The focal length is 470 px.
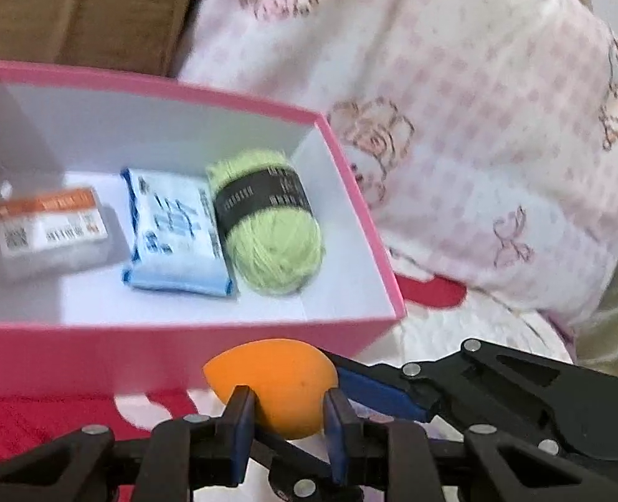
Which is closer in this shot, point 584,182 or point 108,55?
point 108,55

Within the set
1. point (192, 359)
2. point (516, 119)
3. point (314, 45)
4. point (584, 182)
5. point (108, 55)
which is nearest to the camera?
point (192, 359)

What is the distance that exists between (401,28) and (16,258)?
0.37 meters

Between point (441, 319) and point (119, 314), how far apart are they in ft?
1.07

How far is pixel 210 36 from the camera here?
0.38 metres

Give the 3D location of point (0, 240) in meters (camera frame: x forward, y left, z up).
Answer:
(0.266, 0.209, 0.012)

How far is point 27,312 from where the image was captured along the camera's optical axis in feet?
0.91

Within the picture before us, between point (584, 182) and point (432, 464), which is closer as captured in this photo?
point (432, 464)

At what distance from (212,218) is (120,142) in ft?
0.33

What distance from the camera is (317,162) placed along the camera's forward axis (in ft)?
1.33

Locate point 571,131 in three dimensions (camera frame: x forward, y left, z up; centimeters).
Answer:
(46.5, -30.3, 14.3)

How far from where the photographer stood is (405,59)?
1.332 feet

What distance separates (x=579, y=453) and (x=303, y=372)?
0.10 metres

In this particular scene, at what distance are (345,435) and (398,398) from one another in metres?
0.07

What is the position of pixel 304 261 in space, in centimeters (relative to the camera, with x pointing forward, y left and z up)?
(37.4, 0.3, -0.9)

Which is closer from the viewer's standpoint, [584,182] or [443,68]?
[443,68]

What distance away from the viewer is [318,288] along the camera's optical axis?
0.39 metres

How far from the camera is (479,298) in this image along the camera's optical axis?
54.3cm

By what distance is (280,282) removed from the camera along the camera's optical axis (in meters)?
0.37

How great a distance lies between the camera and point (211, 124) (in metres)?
0.37

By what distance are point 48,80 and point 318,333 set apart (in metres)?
0.26

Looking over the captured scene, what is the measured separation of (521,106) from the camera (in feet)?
1.45

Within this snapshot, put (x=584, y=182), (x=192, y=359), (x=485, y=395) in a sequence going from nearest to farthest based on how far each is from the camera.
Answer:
(x=485, y=395) < (x=192, y=359) < (x=584, y=182)
